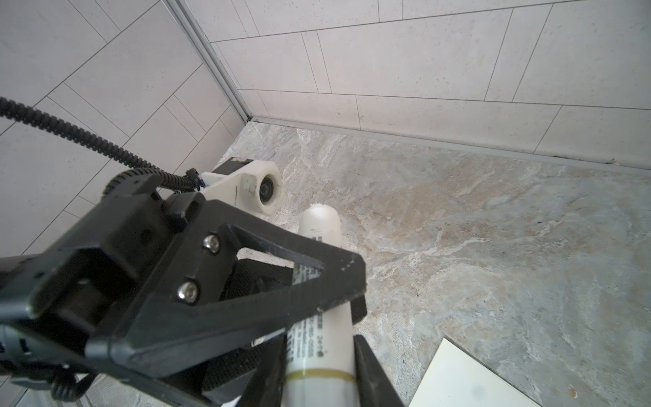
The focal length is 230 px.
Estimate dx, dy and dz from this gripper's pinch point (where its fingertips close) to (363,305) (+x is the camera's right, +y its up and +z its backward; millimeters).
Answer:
(24, 13, -13)

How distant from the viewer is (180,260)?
0.285 ft

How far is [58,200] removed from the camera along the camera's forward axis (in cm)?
47.1

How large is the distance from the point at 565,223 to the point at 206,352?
0.473 metres

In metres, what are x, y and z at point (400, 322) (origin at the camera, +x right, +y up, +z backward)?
(0.127, -0.141, -0.335)

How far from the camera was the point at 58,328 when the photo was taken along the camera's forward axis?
0.070 metres

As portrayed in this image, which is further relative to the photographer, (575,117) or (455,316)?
(575,117)

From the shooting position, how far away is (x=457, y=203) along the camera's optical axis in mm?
390

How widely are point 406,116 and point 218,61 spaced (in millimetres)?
522

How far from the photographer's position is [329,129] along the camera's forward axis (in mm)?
582

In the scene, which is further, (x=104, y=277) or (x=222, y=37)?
(x=222, y=37)

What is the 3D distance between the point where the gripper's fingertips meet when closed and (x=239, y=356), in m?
0.034

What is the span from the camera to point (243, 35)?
0.522m

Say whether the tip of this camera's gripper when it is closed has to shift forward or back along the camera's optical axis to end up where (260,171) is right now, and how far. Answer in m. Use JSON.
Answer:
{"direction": "forward", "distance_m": 0.071}

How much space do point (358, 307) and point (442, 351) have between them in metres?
0.276

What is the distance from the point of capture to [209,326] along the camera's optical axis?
2.85 inches

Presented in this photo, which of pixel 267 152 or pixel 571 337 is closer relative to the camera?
pixel 571 337

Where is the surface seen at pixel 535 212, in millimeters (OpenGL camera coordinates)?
(337, 11, -346)

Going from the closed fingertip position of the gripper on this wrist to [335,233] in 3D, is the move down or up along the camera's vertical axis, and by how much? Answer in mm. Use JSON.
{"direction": "up", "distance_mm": 44}

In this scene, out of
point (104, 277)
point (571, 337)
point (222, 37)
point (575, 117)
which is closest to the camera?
point (104, 277)

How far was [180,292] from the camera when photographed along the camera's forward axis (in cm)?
7.9

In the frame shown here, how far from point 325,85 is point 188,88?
375 millimetres

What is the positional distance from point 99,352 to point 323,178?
46.7 centimetres

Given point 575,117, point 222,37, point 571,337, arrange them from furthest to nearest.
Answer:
point 222,37 > point 575,117 > point 571,337

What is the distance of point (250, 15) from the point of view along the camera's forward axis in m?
0.474

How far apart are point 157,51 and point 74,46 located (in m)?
0.146

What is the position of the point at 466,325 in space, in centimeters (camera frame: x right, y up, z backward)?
(20.7, -13.4, -30.9)
